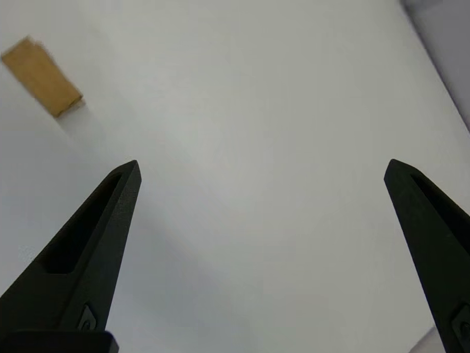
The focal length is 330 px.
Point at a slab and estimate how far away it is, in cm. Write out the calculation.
Pixel: (41, 76)
Endpoints: (27, 91), (58, 66)
Size in pixels = √((58 - 27)² + (91 - 66)²) = 40 px
True size ≈ 3.5 cm
Depth = focal length × true size / size in pixels = 330 × 3.5 / 40 = 28.9 cm
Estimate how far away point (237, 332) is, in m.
0.406
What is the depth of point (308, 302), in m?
0.431
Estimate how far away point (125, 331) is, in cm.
36.7
